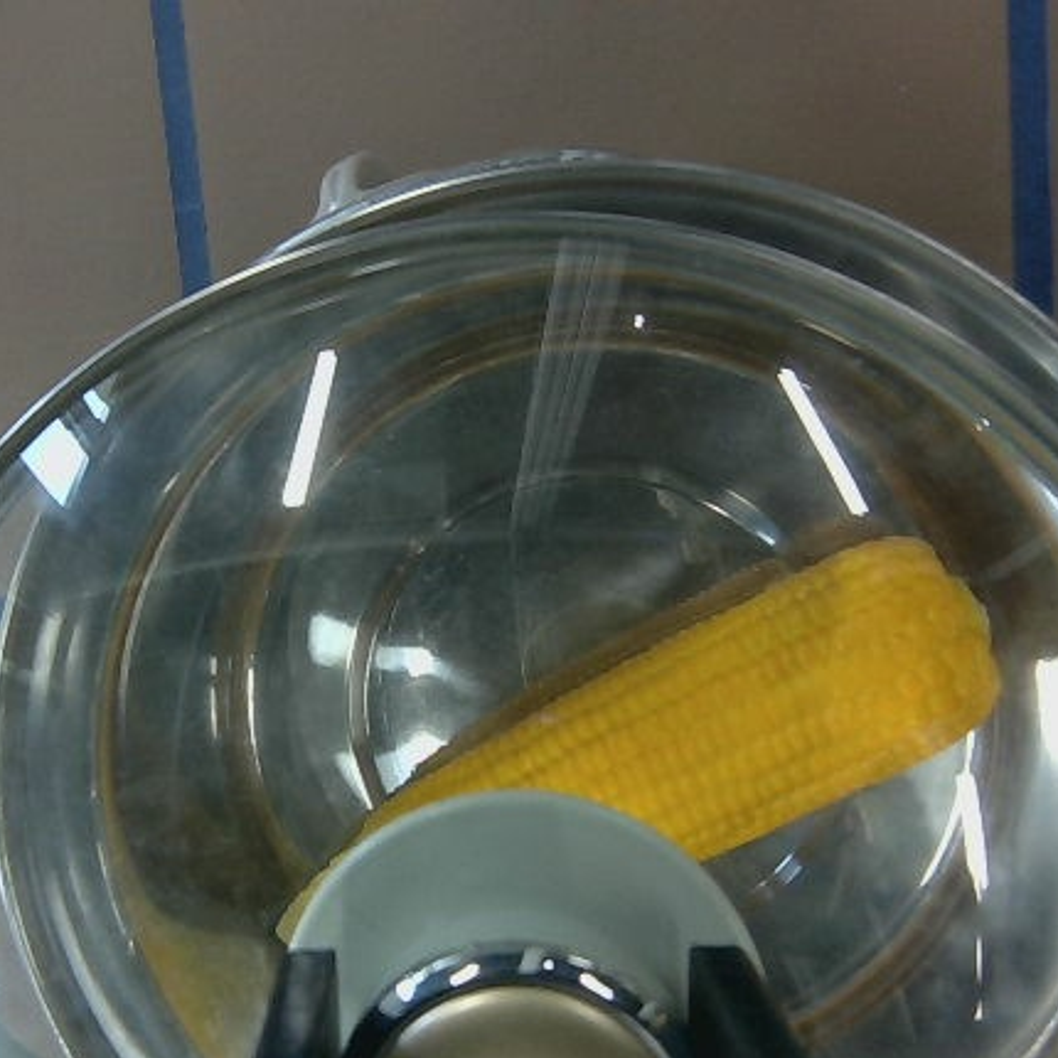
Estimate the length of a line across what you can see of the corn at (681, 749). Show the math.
Physical size ≈ 4.7 cm
Opposite edges: (638, 655), (727, 850)
Apparent size = sqrt((727 - 638)^2 + (850 - 655)^2) = 214 px
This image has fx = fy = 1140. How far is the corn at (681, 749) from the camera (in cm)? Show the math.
Depth = focal length * physical size / apparent size = 1140 * 4.7 / 214 = 25.0 cm
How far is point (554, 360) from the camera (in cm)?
24.7
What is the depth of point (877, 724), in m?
0.24
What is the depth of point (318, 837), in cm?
29.8
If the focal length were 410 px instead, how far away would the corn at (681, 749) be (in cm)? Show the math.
Depth = focal length * physical size / apparent size = 410 * 4.7 / 214 = 9.0 cm
